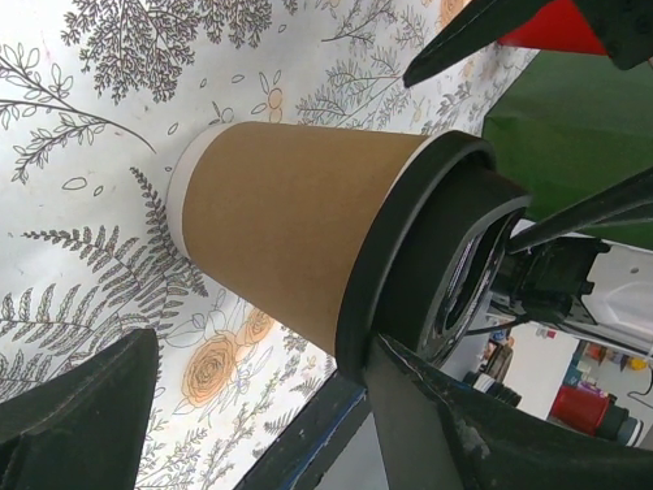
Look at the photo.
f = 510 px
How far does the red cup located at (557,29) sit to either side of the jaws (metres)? 0.226m right.
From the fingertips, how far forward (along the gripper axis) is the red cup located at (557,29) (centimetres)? 32.1cm.
